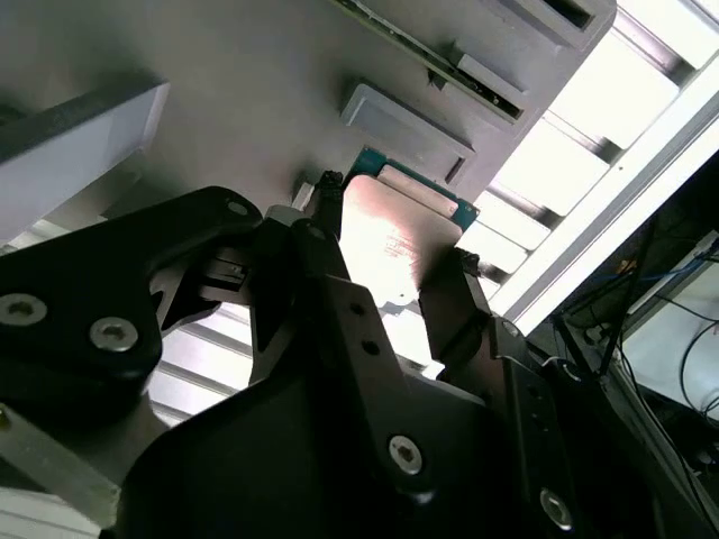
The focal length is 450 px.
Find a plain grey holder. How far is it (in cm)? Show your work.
Pixel: (418, 140)
Edge pixels: (349, 99), (464, 171)
Apparent span = √((464 - 349)² + (171 - 99)²) = 136 px
Physical span ≈ 5.6 cm
Distance = focal length × physical span / apparent span = 450 × 5.6 / 136 = 18.5 cm
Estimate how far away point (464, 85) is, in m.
0.16
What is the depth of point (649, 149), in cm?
20.2
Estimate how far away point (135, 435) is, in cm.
6.3
